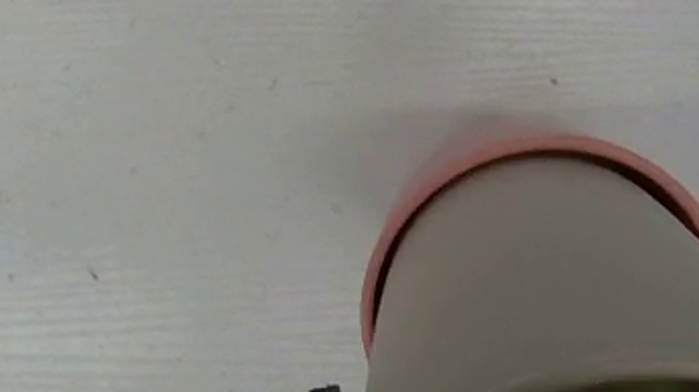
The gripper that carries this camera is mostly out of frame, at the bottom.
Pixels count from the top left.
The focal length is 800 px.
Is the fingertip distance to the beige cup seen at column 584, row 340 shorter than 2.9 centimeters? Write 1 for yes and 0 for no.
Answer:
0
